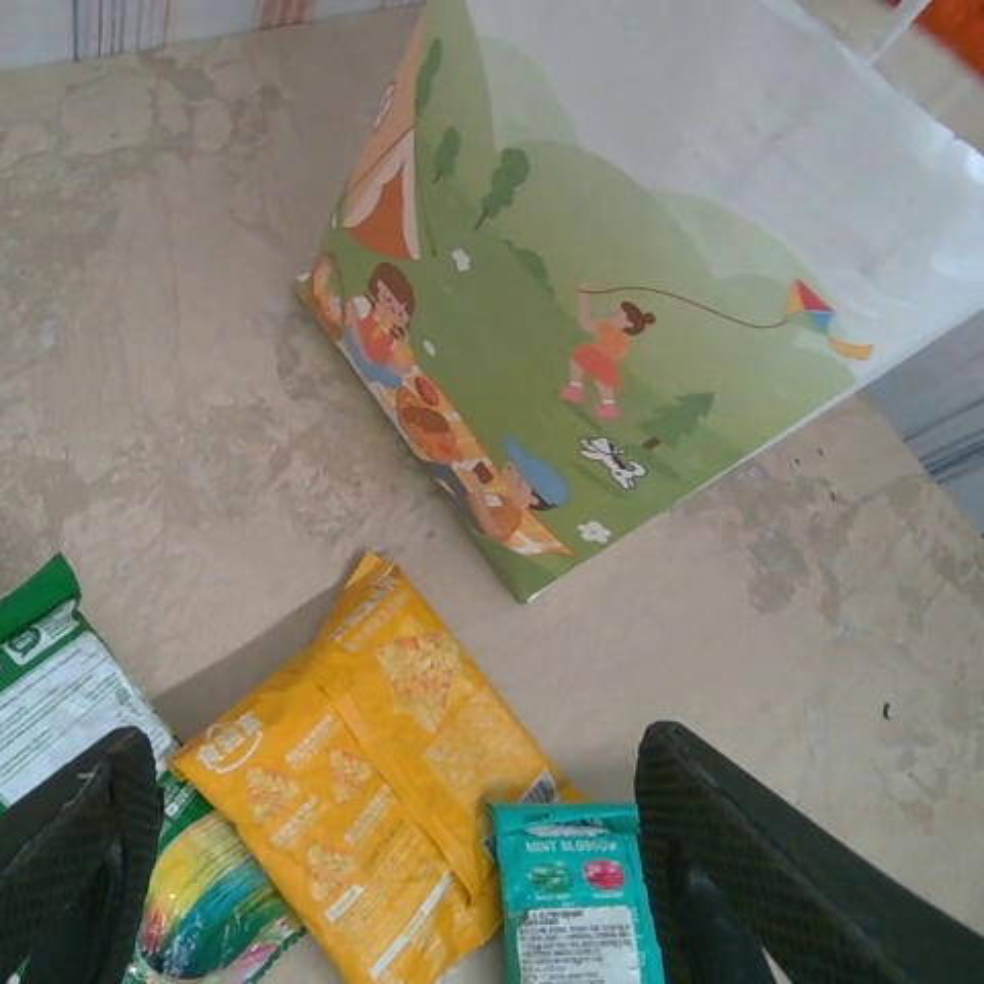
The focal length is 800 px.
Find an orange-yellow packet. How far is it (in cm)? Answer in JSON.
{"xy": [359, 769], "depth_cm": 31.0}
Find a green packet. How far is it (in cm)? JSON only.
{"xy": [579, 921], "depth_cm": 31.4}
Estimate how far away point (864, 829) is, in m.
0.42
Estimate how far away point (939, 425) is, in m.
0.61
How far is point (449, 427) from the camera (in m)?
0.35
